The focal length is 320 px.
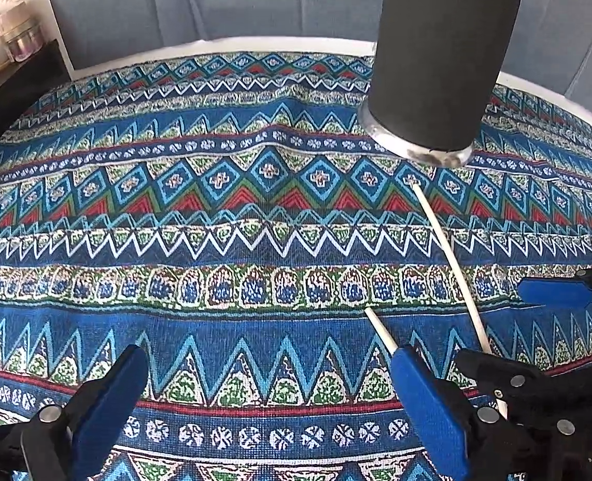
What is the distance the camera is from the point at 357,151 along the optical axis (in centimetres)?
25.1

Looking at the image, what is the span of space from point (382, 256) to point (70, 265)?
20.5cm

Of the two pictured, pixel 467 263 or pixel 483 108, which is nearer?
pixel 467 263

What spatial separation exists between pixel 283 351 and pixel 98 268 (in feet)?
0.424

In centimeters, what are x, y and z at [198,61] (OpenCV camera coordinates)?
(-12.0, -23.3, 35.1)

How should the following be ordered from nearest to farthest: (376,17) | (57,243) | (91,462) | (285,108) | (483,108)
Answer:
(91,462)
(57,243)
(483,108)
(285,108)
(376,17)

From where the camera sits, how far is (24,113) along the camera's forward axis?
0.304 meters

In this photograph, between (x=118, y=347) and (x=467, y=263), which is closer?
(x=118, y=347)

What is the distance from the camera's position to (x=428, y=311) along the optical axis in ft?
0.564

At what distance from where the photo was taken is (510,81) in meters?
0.419

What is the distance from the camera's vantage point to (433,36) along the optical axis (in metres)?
0.173

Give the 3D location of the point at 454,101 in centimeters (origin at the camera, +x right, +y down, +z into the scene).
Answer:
(12.4, -10.8, 20.8)

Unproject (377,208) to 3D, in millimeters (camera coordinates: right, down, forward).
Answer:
(56, -22, 215)

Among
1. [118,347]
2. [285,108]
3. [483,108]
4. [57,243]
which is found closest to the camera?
[118,347]

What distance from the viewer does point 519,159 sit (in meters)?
0.269

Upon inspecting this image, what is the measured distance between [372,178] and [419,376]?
169 mm

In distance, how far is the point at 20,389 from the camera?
12.2 centimetres

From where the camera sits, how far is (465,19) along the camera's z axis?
15.3 cm

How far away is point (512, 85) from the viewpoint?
41.4 cm

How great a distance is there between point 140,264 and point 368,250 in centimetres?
14.2

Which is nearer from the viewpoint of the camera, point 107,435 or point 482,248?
point 107,435

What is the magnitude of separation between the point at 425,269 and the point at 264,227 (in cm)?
10.4

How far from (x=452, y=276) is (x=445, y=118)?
125 mm
